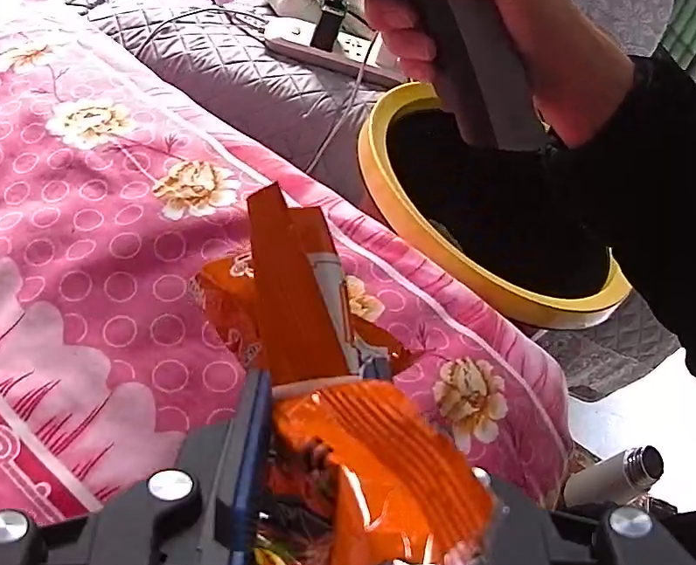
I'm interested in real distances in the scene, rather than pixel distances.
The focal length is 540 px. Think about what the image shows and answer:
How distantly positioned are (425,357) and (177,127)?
0.614ft

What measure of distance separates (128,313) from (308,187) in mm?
137

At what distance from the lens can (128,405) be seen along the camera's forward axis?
191 millimetres

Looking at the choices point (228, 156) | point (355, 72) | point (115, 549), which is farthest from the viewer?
point (355, 72)

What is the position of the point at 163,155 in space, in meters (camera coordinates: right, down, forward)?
(-0.099, -0.068, 0.271)

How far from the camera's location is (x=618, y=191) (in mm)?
264

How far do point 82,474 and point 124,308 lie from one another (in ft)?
0.242

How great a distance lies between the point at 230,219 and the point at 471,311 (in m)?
0.138

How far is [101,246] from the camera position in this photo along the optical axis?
22.4cm

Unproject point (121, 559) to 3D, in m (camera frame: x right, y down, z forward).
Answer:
(-0.030, 0.039, 0.062)

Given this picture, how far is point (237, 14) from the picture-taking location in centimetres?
66.0

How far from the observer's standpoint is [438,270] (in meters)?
0.306

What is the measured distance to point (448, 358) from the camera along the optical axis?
0.252 m

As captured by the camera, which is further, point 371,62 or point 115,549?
point 371,62

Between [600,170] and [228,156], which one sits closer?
[600,170]

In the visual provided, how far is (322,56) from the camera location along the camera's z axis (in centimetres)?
63.3

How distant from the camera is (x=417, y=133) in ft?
1.660

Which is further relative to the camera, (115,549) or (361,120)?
(361,120)

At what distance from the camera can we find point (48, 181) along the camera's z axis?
241 millimetres

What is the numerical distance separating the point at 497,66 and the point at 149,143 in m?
0.185

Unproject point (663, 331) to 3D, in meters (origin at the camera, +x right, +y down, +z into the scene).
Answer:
(0.477, 0.080, 0.711)

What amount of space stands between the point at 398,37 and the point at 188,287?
15.2 centimetres

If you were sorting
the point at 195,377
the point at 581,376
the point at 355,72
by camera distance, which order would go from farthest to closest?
the point at 581,376 > the point at 355,72 > the point at 195,377
